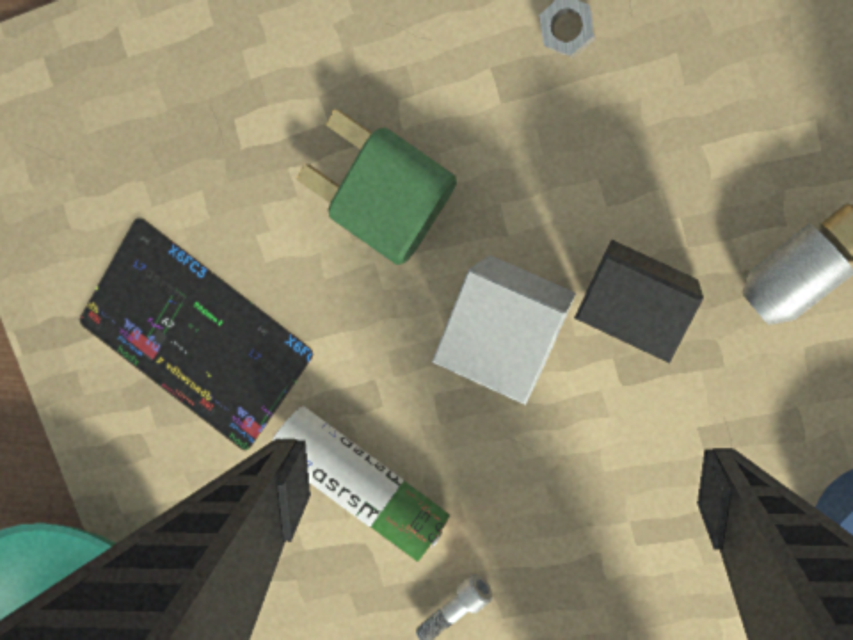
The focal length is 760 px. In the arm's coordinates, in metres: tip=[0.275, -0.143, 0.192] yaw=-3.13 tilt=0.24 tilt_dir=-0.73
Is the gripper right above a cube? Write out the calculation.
Cube: pixel (503, 328)
Where the gripper would land: (562, 346)
Gap right in the picture ≈ -0.015 m
Gap up in the picture ≈ 0.014 m
Picture right, in the arm's axes = (cos(yaw), sin(yaw)) = (cos(-3.13), sin(-3.13)) = (-1.000, -0.012)
Picture up, in the arm's axes = (-sin(yaw), cos(yaw)) = (0.012, -1.000)
Move = gap right * picture right + gap up * picture up = -0.015 * (-1.000, -0.012) + 0.014 * (0.012, -1.000) = (0.015, -0.014) m
Goal = tip + move = (0.275, -0.143) + (0.015, -0.014) = (0.290, -0.157) m
Distance to move = sqrt(0.015^2 + (-0.014)^2) = 0.021 m
Lined up (within 0.02 m)? 0.021 >= 0.02, so no
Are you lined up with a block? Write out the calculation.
Block: pixel (640, 301)
Where the gripper would land: (562, 346)
Gap right in the picture ≈ 0.027 m
Gap up in the picture ≈ 0.026 m
Picture right, in the arm's axes = (cos(yaw), sin(yaw)) = (cos(-3.13), sin(-3.13)) = (-1.000, -0.012)
Picture up, in the arm's axes = (-sin(yaw), cos(yaw)) = (0.012, -1.000)
Move = gap right * picture right + gap up * picture up = 0.027 * (-1.000, -0.012) + 0.026 * (0.012, -1.000) = (-0.027, -0.026) m
Goal = tip + move = (0.275, -0.143) + (-0.027, -0.026) = (0.248, -0.169) m
Distance to move = sqrt((-0.027)^2 + (-0.026)^2) = 0.037 m
Lined up (within 0.02 m)? 0.037 >= 0.02, so no
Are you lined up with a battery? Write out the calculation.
Battery: pixel (366, 486)
Where the gripper would land: (562, 346)
Gap right in the picture ≈ -0.068 m
Gap up in the picture ≈ -0.052 m
Picture right, in the arm's axes = (cos(yaw), sin(yaw)) = (cos(-3.13), sin(-3.13)) = (-1.000, -0.012)
Picture up, in the arm's axes = (-sin(yaw), cos(yaw)) = (0.012, -1.000)
Move = gap right * picture right + gap up * picture up = -0.068 * (-1.000, -0.012) + (-0.052) * (0.012, -1.000) = (0.067, 0.053) m
Goal = tip + move = (0.275, -0.143) + (0.067, 0.053) = (0.342, -0.090) m
Distance to move = sqrt(0.067^2 + 0.053^2) = 0.085 m
Lined up (within 0.02 m)? 0.085 >= 0.02, so no
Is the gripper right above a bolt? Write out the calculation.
Bolt: pixel (457, 607)
Where the gripper would land: (562, 346)
Gap right in the picture ≈ -0.035 m
Gap up in the picture ≈ -0.104 m
Picture right, in the arm's axes = (cos(yaw), sin(yaw)) = (cos(-3.13), sin(-3.13)) = (-1.000, -0.012)
Picture up, in the arm's axes = (-sin(yaw), cos(yaw)) = (0.012, -1.000)
Move = gap right * picture right + gap up * picture up = -0.035 * (-1.000, -0.012) + (-0.104) * (0.012, -1.000) = (0.034, 0.104) m
Goal = tip + move = (0.275, -0.143) + (0.034, 0.104) = (0.309, -0.039) m
Distance to move = sqrt(0.034^2 + 0.104^2) = 0.109 m
Lined up (within 0.02 m)? 0.109 >= 0.02, so no
